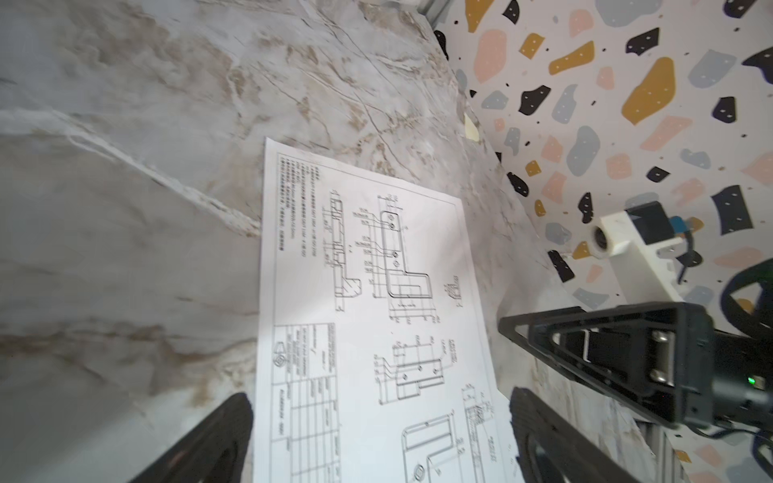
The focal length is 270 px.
Input: My camera shows the line drawing at <430, 453>; should I move up or down in this frame to point straight at it?
Output: Down
Input: Operator check: the line drawing at <430, 453> left or right of TCP?
Output: Right
Input: How far am I from the diagram sheet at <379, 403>, measured at the fingertips in millimetres?
Output: 100 mm
Input: Teleop check — nudging the hand 98 mm forward, would it still be short of the line drawing at <430, 453>?
Output: No
